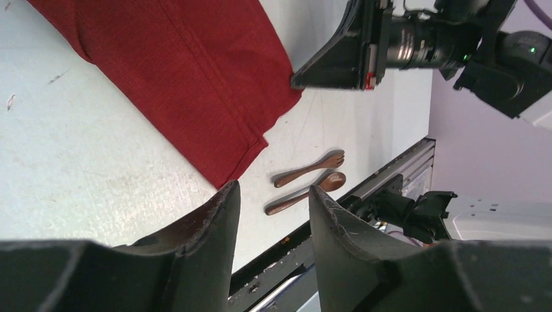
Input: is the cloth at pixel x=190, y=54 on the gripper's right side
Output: No.
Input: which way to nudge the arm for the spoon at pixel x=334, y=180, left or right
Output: Right!
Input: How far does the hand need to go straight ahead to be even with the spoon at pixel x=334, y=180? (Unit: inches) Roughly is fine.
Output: That'd be 7 in.
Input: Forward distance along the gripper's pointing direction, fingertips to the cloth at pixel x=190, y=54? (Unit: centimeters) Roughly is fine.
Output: About 16 cm.
